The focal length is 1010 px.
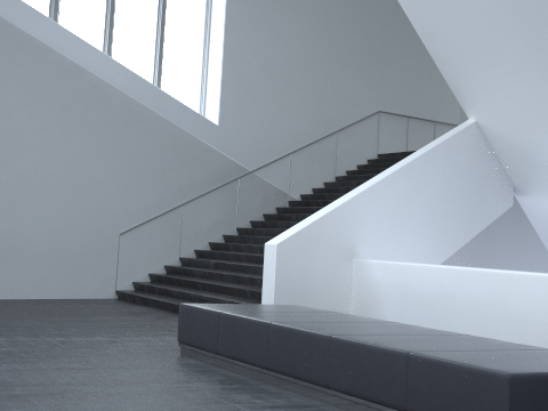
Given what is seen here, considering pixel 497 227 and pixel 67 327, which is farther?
pixel 497 227

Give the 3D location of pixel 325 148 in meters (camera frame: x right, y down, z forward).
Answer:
(1.25, -1.36, 24.30)

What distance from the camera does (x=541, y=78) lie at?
49.8ft

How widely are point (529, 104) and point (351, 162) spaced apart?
892cm

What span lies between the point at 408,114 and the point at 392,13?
269cm

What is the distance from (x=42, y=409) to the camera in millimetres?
7828

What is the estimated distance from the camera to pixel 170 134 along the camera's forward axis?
21.2 meters

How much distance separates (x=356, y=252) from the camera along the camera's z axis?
15.8 m

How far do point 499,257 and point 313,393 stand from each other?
18082mm

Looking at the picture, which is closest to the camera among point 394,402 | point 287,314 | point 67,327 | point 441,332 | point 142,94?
point 394,402

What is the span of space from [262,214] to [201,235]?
1.77m

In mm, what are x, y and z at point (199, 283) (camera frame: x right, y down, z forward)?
(-1333, 1389, 18462)

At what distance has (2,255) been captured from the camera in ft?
61.6

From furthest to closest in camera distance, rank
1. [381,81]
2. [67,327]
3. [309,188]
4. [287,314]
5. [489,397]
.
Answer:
[381,81] → [309,188] → [67,327] → [287,314] → [489,397]

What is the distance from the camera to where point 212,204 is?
22.0m

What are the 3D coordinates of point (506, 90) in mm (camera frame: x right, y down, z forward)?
(3858, -1896, 16560)

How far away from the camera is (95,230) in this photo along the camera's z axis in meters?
20.1

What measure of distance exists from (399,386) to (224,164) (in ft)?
48.9

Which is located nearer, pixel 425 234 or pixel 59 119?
pixel 425 234

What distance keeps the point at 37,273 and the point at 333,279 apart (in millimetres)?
6583

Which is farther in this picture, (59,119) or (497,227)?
(497,227)

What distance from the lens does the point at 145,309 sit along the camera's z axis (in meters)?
17.9

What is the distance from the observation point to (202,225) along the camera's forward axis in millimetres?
21835
